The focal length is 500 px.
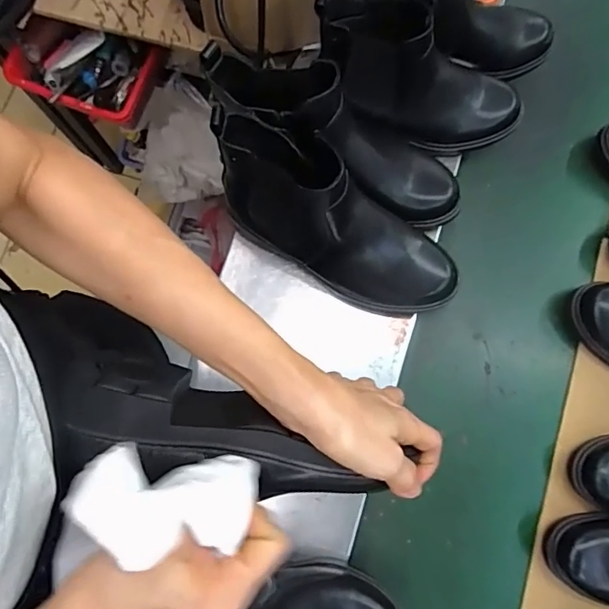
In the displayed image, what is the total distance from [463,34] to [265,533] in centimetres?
55.2

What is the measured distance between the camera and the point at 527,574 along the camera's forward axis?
55.5 centimetres

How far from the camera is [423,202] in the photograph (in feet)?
1.813

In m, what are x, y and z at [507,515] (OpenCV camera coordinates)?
(0.227, 0.235, 0.562)

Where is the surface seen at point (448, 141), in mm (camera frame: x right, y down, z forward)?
(168, -190, 588)

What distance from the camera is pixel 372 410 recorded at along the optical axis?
0.989ft

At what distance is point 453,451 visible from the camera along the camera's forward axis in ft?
1.897

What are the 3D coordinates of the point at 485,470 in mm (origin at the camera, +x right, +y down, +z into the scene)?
(205, 188, 570)

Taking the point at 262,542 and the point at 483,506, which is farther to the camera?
the point at 483,506

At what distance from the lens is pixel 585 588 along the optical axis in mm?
532

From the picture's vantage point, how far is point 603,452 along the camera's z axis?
0.553m

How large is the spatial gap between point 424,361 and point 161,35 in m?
0.576

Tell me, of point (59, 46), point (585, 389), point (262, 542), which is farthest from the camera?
point (59, 46)

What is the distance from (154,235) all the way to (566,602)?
574mm

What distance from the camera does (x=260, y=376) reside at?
292mm

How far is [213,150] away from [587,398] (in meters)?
0.771

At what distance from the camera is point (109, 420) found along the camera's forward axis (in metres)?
0.302

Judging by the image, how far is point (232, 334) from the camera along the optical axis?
29.2 cm

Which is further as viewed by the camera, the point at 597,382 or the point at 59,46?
the point at 59,46

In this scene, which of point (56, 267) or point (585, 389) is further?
point (585, 389)

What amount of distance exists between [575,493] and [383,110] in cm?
47.7

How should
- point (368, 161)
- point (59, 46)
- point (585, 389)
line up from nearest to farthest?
point (368, 161), point (585, 389), point (59, 46)

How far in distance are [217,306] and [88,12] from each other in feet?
2.151
